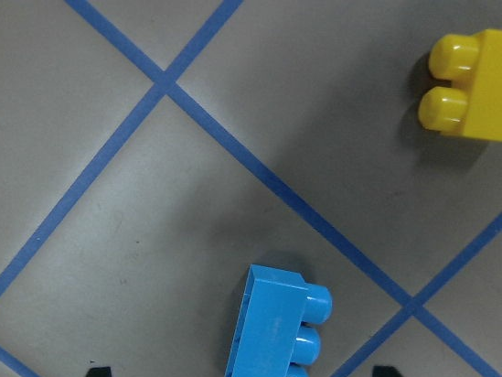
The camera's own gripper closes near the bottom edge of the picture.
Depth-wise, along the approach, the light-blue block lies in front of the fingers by 126 millimetres.
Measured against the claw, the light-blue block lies right.
